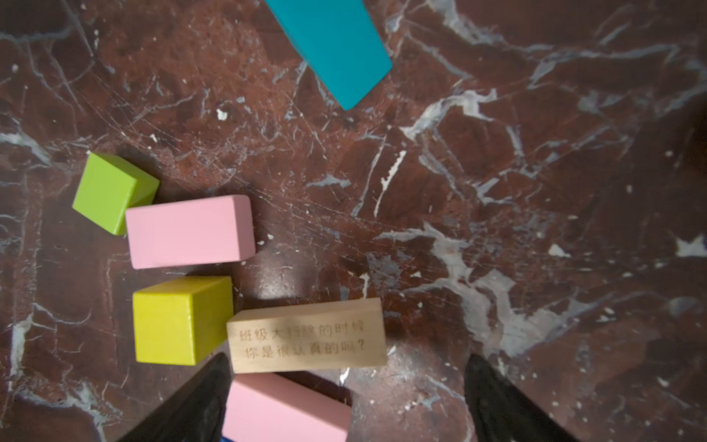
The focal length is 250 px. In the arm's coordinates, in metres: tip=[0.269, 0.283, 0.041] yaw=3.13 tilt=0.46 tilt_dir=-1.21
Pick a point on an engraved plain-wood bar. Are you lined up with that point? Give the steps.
Engraved plain-wood bar: pixel (306, 334)
Spot straight below the gripper: (349, 339)
Offset right in the image ≈ -0.020 m
Offset up in the image ≈ 0.001 m
Image right, in the arm's axes = (cos(yaw), sin(yaw)) = (cos(3.13), sin(3.13)) = (-1.000, 0.012)
Image up, in the arm's axes = (-sin(yaw), cos(yaw)) = (-0.012, -1.000)
Move = offset right × image right + offset up × image up = -0.020 × (-1.000, 0.012) + 0.001 × (-0.012, -1.000) = (0.020, -0.001) m
Goal = tip + move = (0.269, 0.283) + (0.020, -0.001) = (0.289, 0.282) m
Length of the move = √(0.020² + (-0.001)²) = 0.02002 m
Lined up (within 0.02 m)? 0.02002 ≥ 0.02, so no
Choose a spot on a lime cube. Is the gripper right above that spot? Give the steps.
Lime cube: pixel (111, 192)
Spot straight below the gripper: (349, 339)
Offset right in the image ≈ -0.122 m
Offset up in the image ≈ 0.064 m
Image right, in the arm's axes = (cos(yaw), sin(yaw)) = (cos(3.13), sin(3.13)) = (-1.000, 0.012)
Image up, in the arm's axes = (-sin(yaw), cos(yaw)) = (-0.012, -1.000)
Move = offset right × image right + offset up × image up = -0.122 × (-1.000, 0.012) + 0.064 × (-0.012, -1.000) = (0.121, -0.065) m
Goal = tip + move = (0.269, 0.283) + (0.121, -0.065) = (0.390, 0.218) m
Length of the move = √(0.121² + (-0.065)²) = 0.137 m
Lined up (within 0.02 m)? 0.137 ≥ 0.02, so no
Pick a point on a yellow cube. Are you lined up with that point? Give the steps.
Yellow cube: pixel (179, 319)
Spot straight below the gripper: (349, 339)
Offset right in the image ≈ -0.073 m
Offset up in the image ≈ 0.009 m
Image right, in the arm's axes = (cos(yaw), sin(yaw)) = (cos(3.13), sin(3.13)) = (-1.000, 0.012)
Image up, in the arm's axes = (-sin(yaw), cos(yaw)) = (-0.012, -1.000)
Move = offset right × image right + offset up × image up = -0.073 × (-1.000, 0.012) + 0.009 × (-0.012, -1.000) = (0.073, -0.010) m
Goal = tip + move = (0.269, 0.283) + (0.073, -0.010) = (0.342, 0.273) m
Length of the move = √(0.073² + (-0.010)²) = 0.074 m
Lined up (within 0.02 m)? 0.074 ≥ 0.02, so no
